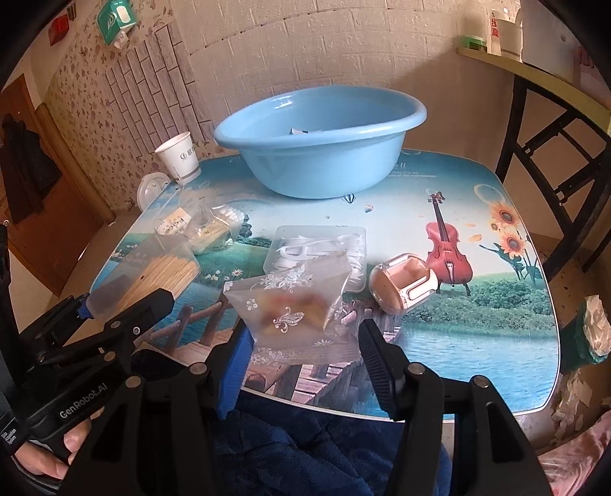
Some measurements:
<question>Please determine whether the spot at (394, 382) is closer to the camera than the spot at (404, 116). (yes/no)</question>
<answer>yes</answer>
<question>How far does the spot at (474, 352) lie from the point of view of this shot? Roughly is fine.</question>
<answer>131 mm</answer>
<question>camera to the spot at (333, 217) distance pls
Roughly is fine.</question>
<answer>243 mm</answer>
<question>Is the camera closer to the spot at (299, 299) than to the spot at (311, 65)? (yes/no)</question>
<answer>yes</answer>
